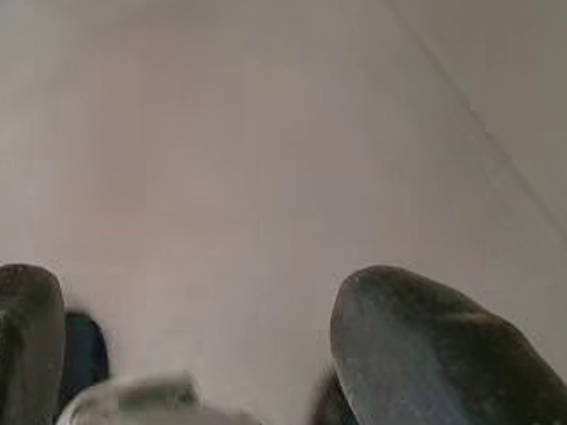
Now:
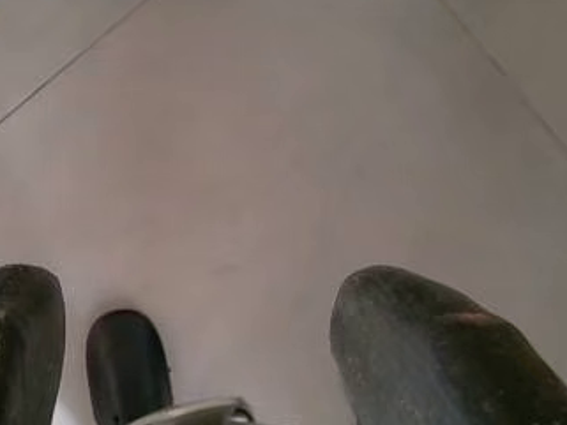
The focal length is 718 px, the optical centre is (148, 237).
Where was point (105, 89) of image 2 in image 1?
[81, 104]
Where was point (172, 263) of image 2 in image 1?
[136, 277]
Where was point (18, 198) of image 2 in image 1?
out of view
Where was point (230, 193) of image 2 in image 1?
[196, 213]
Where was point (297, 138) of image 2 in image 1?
[263, 164]
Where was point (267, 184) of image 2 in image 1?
[232, 206]
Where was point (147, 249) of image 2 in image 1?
[113, 262]
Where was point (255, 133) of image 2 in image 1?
[223, 157]
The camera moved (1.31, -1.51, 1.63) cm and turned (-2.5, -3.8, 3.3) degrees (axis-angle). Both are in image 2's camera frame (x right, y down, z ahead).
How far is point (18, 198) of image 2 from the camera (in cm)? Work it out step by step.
Match in image 1: out of view, so can't triangulate
Depth ~ 63.2 cm
